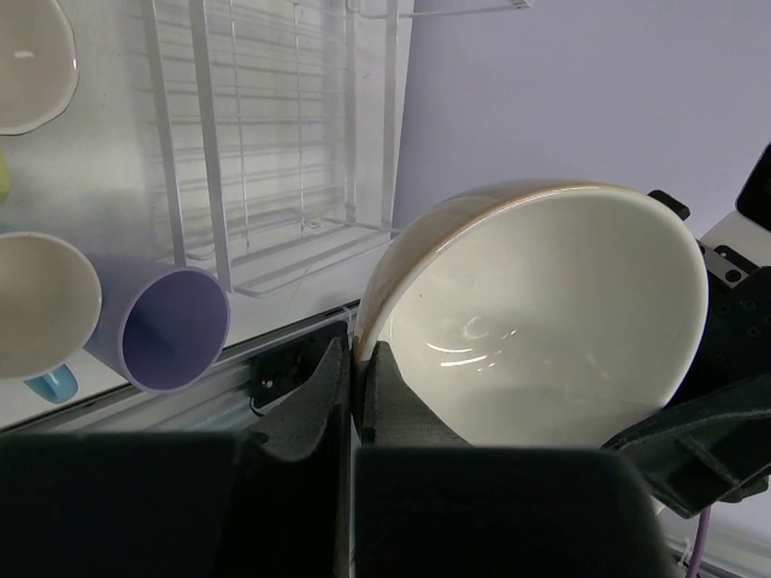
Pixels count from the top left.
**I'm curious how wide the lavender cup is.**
87 millimetres

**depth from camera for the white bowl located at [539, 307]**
189 millimetres

